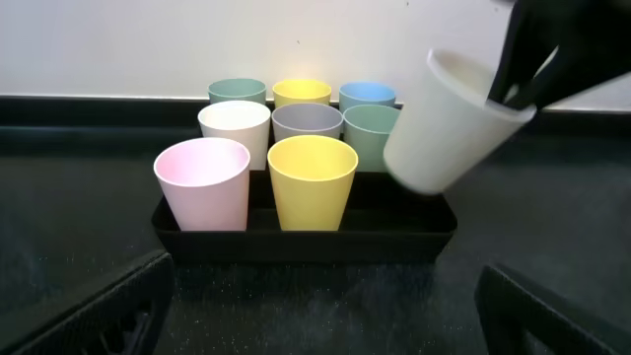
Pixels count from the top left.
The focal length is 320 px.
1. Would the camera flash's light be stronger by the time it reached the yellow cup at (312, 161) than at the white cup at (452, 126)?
no
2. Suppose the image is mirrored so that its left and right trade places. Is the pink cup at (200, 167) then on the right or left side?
right
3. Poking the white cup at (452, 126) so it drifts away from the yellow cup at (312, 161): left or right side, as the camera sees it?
left
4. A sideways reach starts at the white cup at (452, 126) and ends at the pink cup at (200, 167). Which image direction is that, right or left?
left
